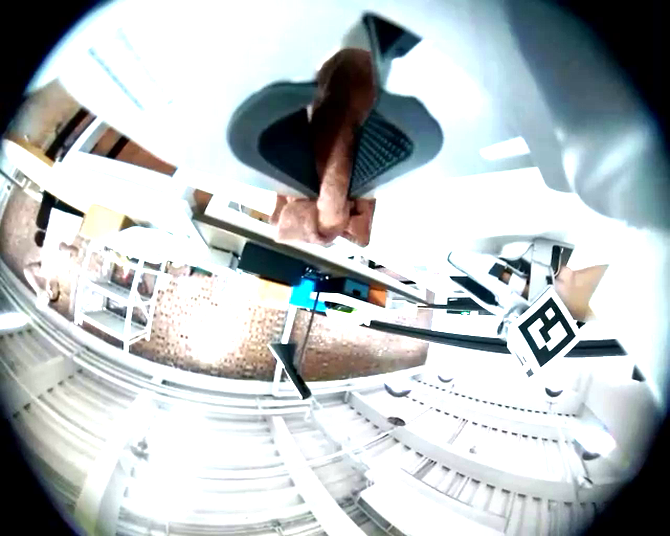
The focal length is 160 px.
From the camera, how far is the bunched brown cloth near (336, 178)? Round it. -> Approx. 0.1 m
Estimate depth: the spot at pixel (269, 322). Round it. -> Approx. 2.5 m
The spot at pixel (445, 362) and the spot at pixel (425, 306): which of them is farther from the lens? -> The spot at pixel (445, 362)
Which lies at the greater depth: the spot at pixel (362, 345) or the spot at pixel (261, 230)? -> The spot at pixel (362, 345)
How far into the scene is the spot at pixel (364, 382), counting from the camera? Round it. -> Approx. 3.6 m
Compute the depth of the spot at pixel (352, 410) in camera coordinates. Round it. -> Approx. 2.8 m
